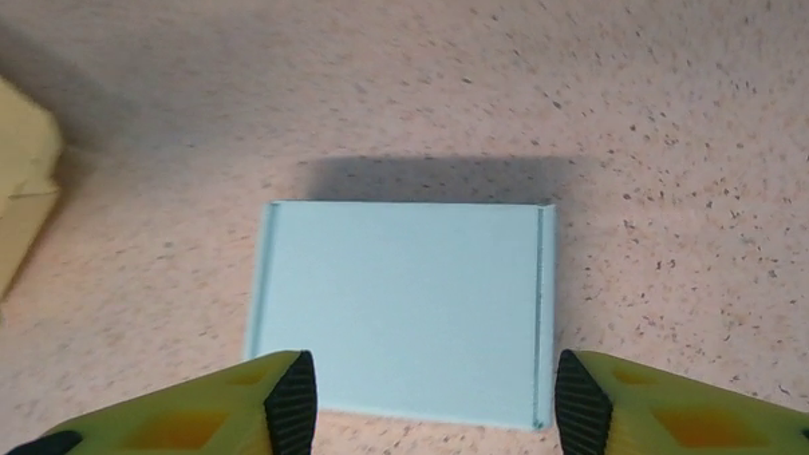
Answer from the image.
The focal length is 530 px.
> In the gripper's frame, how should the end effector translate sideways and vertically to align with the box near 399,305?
To center the box near 399,305 on the tool axis, the gripper moves 1.6 cm to the left and 9.4 cm down.
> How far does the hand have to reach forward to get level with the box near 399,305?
About 13.3 cm along the axis.
